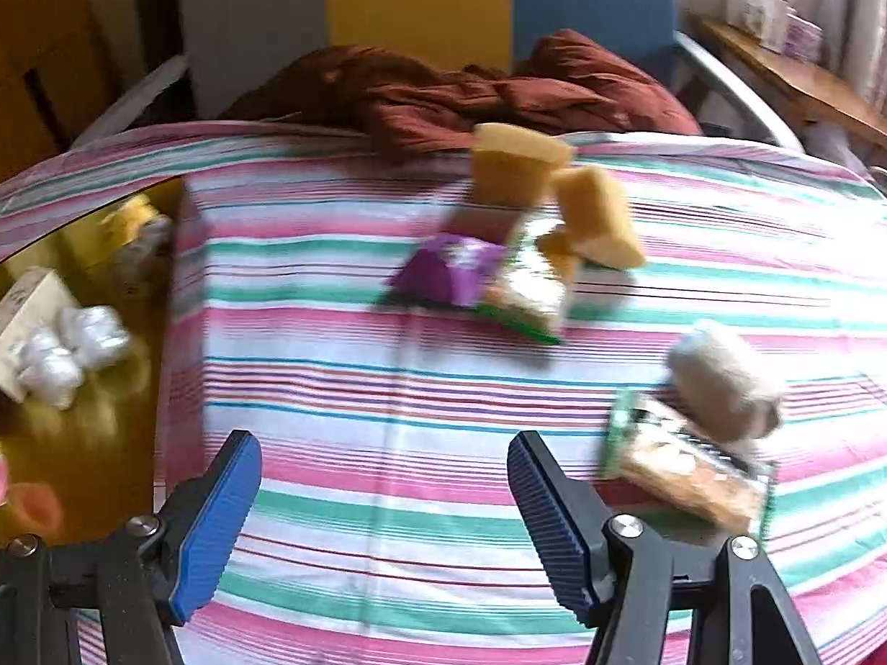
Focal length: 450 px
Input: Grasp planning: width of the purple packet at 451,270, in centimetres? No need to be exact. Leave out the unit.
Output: 5
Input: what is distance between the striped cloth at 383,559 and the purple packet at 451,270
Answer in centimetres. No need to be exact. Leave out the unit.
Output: 15
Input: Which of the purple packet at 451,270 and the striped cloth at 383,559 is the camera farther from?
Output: purple packet
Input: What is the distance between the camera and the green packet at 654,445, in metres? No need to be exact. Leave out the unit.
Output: 0.17
